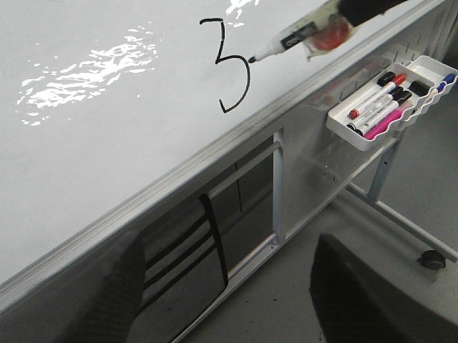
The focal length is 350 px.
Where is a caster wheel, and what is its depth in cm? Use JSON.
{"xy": [431, 259], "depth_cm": 105.7}
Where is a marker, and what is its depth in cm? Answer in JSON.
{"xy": [294, 40], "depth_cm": 25.3}
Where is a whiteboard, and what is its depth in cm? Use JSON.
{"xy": [106, 128], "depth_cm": 30.1}
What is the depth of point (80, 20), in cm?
28.6
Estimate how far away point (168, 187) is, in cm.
33.2
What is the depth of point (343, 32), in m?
0.245
